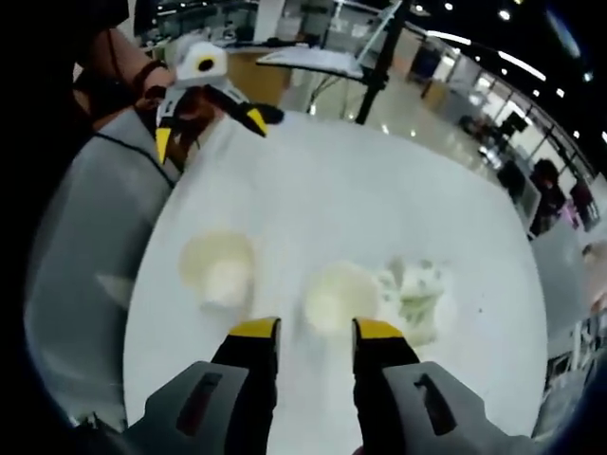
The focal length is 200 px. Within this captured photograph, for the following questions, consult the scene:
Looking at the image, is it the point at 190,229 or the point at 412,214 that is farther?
the point at 412,214

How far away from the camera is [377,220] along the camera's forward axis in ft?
1.097

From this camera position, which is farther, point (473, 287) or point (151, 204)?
point (473, 287)

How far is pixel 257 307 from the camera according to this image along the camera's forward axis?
8.87 inches

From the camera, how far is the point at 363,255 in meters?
0.293

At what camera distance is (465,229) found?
386 millimetres

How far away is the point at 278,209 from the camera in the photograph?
30.4 cm

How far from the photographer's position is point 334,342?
0.723ft

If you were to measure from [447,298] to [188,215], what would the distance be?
0.368m

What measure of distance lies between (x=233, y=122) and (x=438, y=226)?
0.522 m

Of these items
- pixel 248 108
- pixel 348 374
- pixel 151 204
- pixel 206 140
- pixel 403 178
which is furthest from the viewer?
pixel 403 178

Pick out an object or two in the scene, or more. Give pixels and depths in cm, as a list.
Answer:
- paper cups [334, 296]: 17.1 cm

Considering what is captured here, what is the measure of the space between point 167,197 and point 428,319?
1.404 feet

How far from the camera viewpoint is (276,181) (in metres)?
0.334

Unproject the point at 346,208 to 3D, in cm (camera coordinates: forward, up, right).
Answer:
(33.5, 3.8, 5.6)

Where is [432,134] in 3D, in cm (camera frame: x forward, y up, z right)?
(265.4, 161.4, 197.8)

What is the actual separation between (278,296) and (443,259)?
0.304 meters

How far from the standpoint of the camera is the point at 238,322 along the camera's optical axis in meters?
0.210
